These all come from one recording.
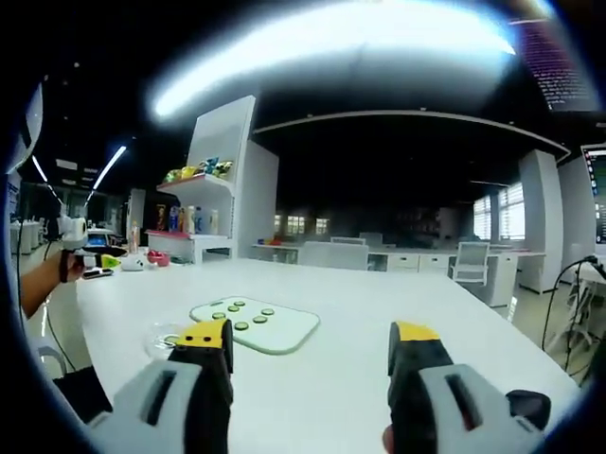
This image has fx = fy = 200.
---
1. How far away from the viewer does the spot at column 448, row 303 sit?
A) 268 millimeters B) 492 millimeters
B
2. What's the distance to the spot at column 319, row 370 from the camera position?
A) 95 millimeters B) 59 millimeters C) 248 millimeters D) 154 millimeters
C
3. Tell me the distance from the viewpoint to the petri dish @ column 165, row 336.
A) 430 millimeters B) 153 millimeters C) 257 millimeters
C
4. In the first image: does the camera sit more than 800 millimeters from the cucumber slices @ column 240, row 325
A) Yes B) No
B
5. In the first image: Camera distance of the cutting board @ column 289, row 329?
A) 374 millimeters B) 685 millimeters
A
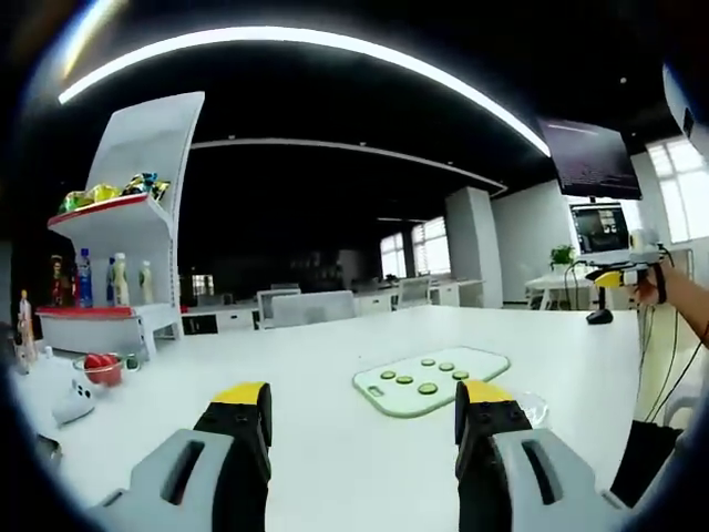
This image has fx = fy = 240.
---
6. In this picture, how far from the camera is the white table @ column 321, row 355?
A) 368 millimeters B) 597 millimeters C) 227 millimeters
B
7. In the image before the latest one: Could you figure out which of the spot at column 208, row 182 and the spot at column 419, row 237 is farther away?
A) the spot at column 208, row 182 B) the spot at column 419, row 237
B
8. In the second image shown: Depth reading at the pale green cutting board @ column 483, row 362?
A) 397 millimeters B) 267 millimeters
A
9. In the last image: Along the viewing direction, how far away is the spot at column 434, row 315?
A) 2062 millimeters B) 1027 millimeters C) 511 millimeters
B
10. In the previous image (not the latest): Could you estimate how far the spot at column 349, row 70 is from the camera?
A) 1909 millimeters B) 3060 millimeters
A
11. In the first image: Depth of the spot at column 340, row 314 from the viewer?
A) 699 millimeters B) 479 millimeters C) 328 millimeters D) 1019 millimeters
B
